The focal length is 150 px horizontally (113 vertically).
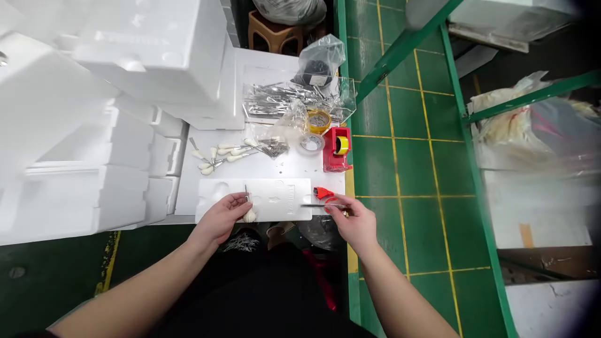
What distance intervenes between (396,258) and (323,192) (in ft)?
1.621

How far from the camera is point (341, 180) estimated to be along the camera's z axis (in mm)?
588

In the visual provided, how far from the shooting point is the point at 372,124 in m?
0.692

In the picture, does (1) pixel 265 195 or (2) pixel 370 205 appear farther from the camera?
(2) pixel 370 205

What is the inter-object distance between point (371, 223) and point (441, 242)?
0.692 m

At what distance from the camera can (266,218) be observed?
0.427 metres

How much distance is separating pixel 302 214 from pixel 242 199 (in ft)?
0.612

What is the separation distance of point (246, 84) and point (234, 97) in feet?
0.532

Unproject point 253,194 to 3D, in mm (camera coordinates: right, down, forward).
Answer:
(-131, 100, 432)

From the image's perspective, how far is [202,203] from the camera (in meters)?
0.424

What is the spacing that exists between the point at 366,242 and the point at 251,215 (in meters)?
0.250

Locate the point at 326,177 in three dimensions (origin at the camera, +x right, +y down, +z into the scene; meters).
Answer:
(0.112, 0.045, 0.579)

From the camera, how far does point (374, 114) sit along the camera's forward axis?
694mm

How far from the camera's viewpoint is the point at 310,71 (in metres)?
0.510

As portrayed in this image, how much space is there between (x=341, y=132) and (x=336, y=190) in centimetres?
29.0

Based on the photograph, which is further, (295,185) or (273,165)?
(273,165)

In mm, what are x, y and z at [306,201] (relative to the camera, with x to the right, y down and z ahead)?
(27, 133, 449)

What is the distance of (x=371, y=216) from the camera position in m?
0.283

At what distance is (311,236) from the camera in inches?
36.98

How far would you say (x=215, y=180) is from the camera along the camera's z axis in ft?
1.408

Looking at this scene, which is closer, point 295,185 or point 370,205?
point 295,185
